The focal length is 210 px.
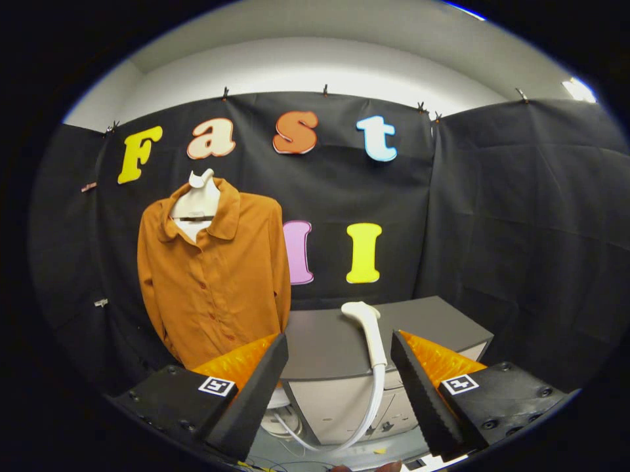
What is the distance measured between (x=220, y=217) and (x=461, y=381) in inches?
20.09

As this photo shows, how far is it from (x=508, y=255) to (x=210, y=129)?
1.451 metres

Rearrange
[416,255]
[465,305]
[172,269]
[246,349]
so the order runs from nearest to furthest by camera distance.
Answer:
[246,349], [172,269], [465,305], [416,255]

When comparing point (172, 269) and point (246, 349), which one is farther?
point (172, 269)

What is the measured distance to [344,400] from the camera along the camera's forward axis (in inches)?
13.24

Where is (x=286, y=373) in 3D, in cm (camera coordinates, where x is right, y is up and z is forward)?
(-6.9, -31.8, 35.0)

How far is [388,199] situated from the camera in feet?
3.191

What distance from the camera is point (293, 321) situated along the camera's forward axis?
57.5 cm

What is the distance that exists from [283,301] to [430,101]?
1.444m

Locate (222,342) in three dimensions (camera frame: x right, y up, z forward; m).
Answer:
(-0.264, -0.324, 0.477)

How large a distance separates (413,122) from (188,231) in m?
1.171

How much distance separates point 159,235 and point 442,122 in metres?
1.396

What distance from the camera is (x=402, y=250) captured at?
1.013 metres

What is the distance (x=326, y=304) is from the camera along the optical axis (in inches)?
38.82

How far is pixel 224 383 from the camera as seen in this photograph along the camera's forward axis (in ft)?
0.215

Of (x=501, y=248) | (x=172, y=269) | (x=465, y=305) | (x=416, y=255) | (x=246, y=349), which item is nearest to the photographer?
(x=246, y=349)

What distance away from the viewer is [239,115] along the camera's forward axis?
821 millimetres

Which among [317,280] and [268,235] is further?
[317,280]

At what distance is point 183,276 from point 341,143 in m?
0.859

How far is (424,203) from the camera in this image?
996 mm

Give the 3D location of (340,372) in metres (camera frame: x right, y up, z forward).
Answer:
(0.041, -0.314, 0.345)

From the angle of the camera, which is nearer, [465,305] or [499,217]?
[499,217]

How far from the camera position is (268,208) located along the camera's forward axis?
504 millimetres
